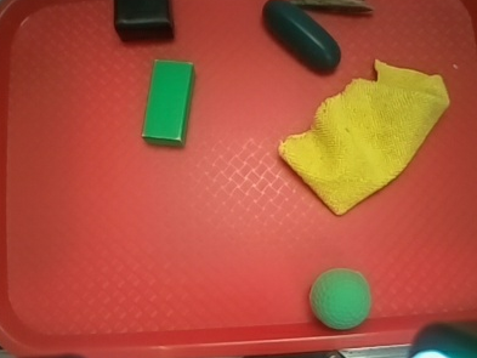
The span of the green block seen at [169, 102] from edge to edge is 31mm.
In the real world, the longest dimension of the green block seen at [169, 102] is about 63mm.
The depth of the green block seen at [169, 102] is 282mm.
